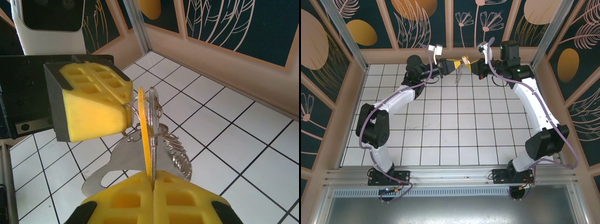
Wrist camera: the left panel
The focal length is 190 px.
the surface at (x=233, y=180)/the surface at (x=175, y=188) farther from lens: The surface at (x=233, y=180)
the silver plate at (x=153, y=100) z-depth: 8.7 centimeters
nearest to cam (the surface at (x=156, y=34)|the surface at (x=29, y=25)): The surface at (x=29, y=25)
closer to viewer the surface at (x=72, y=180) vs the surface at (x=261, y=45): The surface at (x=261, y=45)
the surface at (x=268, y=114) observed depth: 47.5 centimeters
